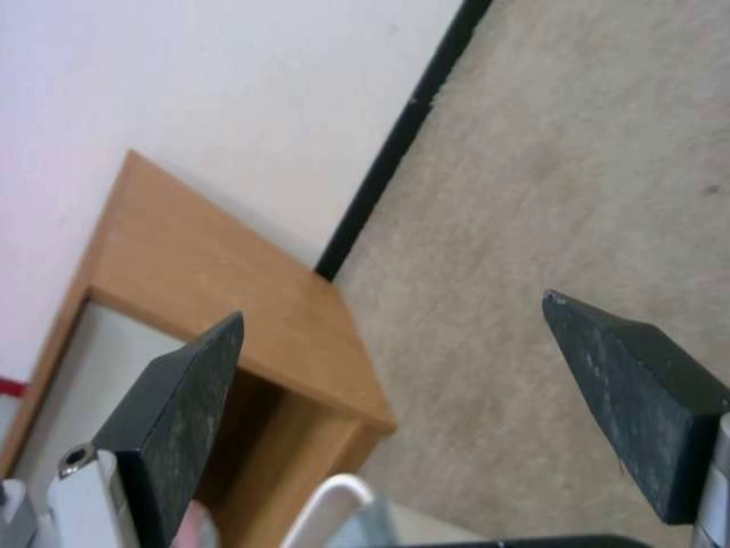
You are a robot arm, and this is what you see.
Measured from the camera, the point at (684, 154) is 43 centimetres away.
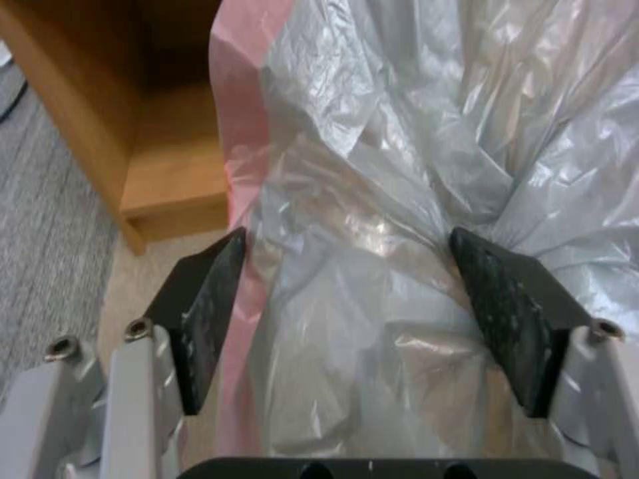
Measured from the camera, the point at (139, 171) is 43 centimetres away.
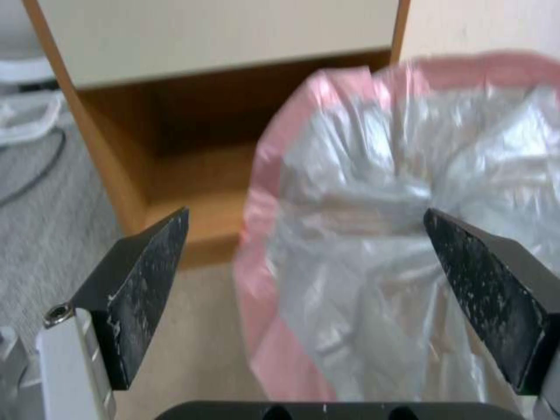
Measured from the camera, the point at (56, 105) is 81 centimetres away.
